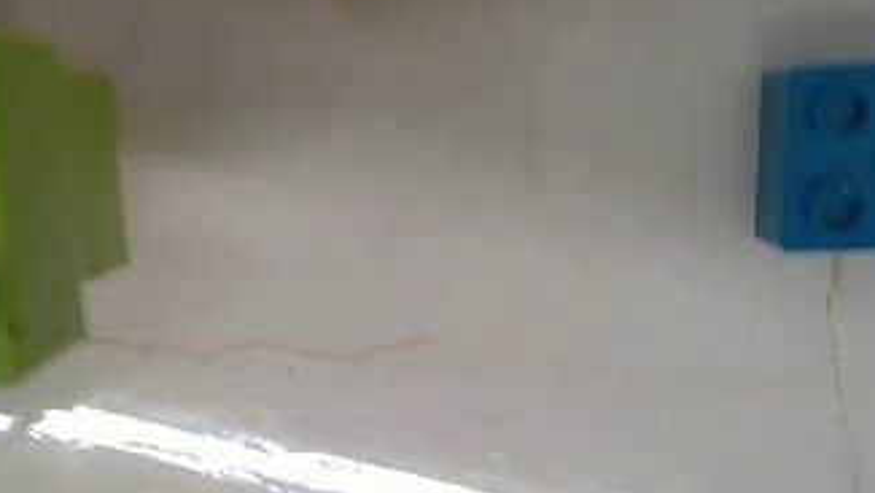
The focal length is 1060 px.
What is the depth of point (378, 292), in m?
0.215
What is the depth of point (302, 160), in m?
0.211
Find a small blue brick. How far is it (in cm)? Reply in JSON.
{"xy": [868, 149], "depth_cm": 17.7}
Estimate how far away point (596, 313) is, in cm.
21.0
